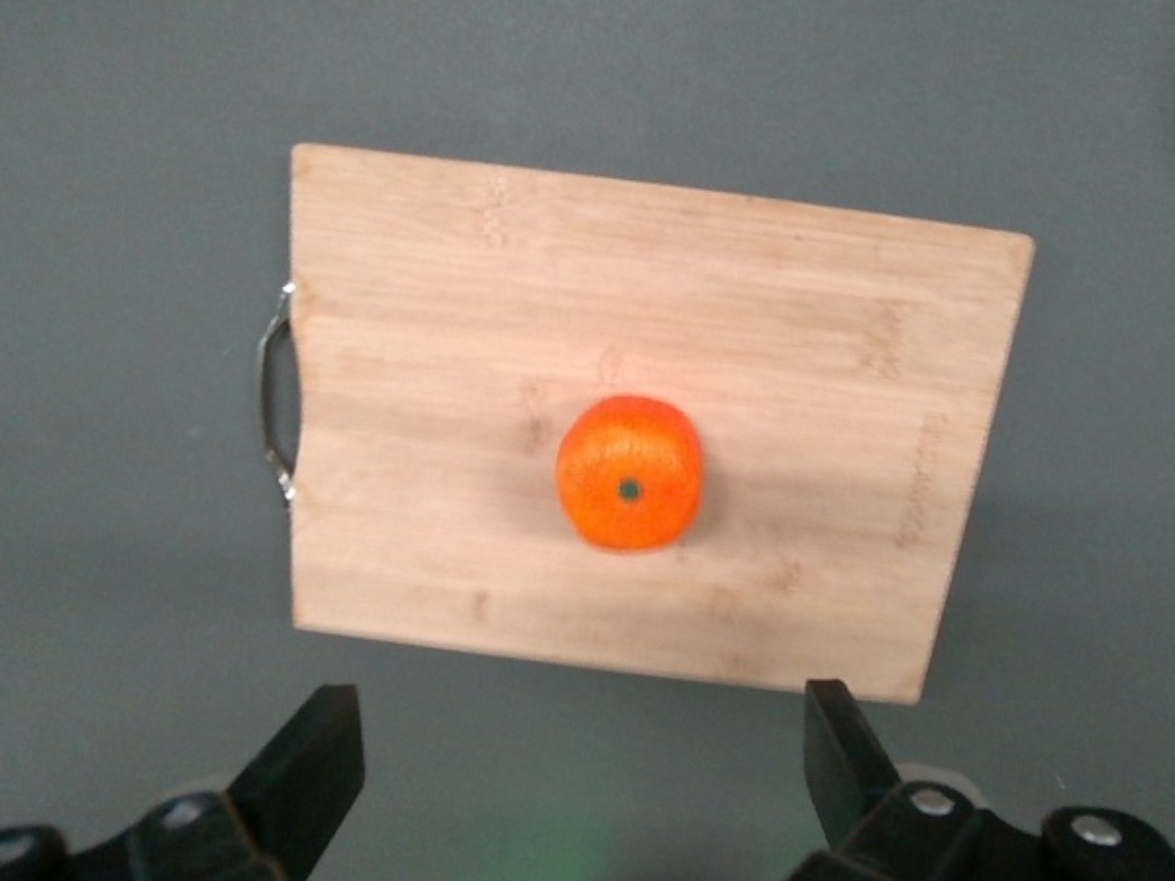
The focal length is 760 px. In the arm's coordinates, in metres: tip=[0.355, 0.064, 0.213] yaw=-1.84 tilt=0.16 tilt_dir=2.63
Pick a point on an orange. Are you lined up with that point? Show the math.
Orange: pixel (630, 456)
Where the gripper would land: (622, 505)
Offset right in the image ≈ 0.004 m
Offset up in the image ≈ 0.020 m
Image right, in the arm's axes = (cos(yaw), sin(yaw)) = (cos(-1.84), sin(-1.84)) = (-0.266, -0.964)
Image up, in the arm's axes = (-sin(yaw), cos(yaw)) = (0.964, -0.266)
Move = offset right × image right + offset up × image up = 0.004 × (-0.266, -0.964) + 0.020 × (0.964, -0.266) = (0.018, -0.009) m
New position = tip + move = (0.355, 0.064) + (0.018, -0.009) = (0.373, 0.055) m
Length of the move = √(0.018² + (-0.009)²) = 0.02012 m
Lined up (within 0.02 m)? 0.02012 ≥ 0.02, so no
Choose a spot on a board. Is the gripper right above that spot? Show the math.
Board: pixel (477, 299)
Where the gripper would land: (622, 505)
Offset right in the image ≈ -0.068 m
Offset up in the image ≈ 0.081 m
Image right, in the arm's axes = (cos(yaw), sin(yaw)) = (cos(-1.84), sin(-1.84)) = (-0.266, -0.964)
Image up, in the arm's axes = (-sin(yaw), cos(yaw)) = (0.964, -0.266)
Move = offset right × image right + offset up × image up = -0.068 × (-0.266, -0.964) + 0.081 × (0.964, -0.266) = (0.096, 0.044) m
New position = tip + move = (0.355, 0.064) + (0.096, 0.044) = (0.451, 0.108) m
Length of the move = √(0.096² + 0.044²) = 0.106 m
Lined up (within 0.02 m)? 0.106 ≥ 0.02, so no
